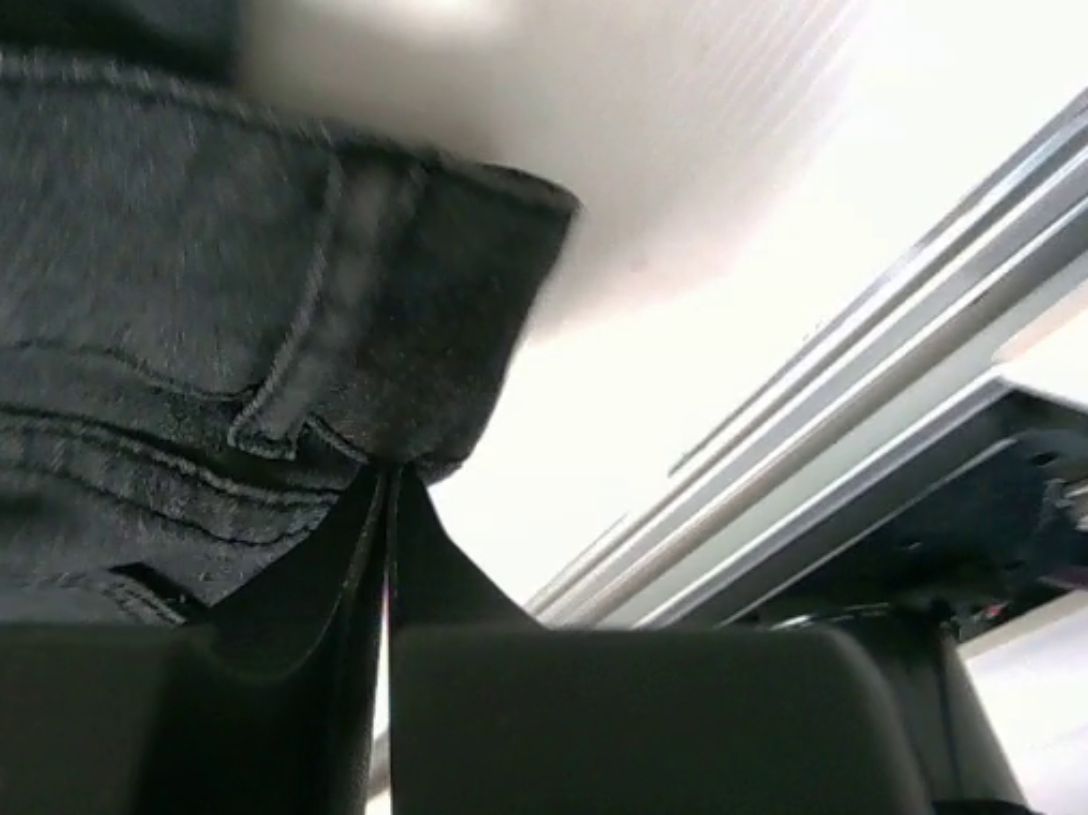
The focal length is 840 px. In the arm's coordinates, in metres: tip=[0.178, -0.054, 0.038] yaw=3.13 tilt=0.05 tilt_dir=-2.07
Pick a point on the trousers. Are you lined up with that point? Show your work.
Trousers: at (20, 247)
Where the gripper would land: (390, 440)
Gap right in the picture ≈ -0.059 m
Gap up in the picture ≈ 0.037 m
Picture right, in the arm's axes = (cos(yaw), sin(yaw)) = (cos(3.13), sin(3.13)) = (-1.000, 0.012)
Picture up, in the arm's axes = (-sin(yaw), cos(yaw)) = (-0.012, -1.000)
Move = gap right · picture right + gap up · picture up = -0.059 · (-1.000, 0.012) + 0.037 · (-0.012, -1.000) = (0.059, -0.038) m
Goal = tip + move = (0.178, -0.054) + (0.059, -0.038) = (0.237, -0.092) m
Distance to move = √(0.059² + (-0.038)²) = 0.070 m
Lined up (within 0.02 m)? 0.070 ≥ 0.02, so no
